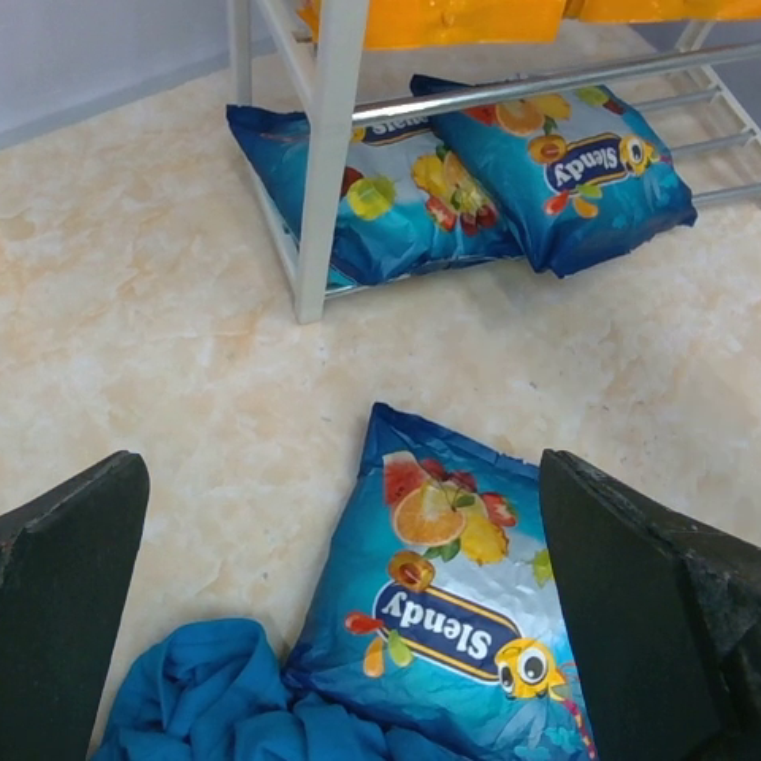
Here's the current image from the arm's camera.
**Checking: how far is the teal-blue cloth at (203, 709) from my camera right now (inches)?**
14.5 inches

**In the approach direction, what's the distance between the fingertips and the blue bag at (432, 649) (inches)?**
1.9 inches

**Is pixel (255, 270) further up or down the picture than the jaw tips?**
up

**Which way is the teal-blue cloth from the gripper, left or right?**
left

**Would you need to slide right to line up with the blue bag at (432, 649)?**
yes

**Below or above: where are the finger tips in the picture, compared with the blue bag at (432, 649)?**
above

